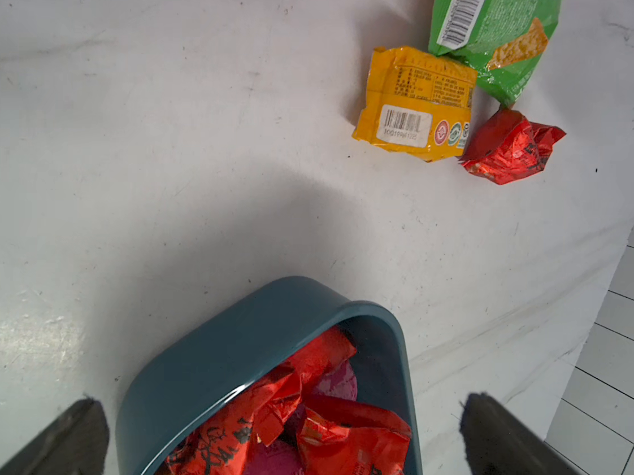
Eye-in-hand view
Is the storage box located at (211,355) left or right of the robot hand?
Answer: left
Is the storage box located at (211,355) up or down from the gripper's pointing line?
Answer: down
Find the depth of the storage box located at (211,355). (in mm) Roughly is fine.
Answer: ~184 millimetres
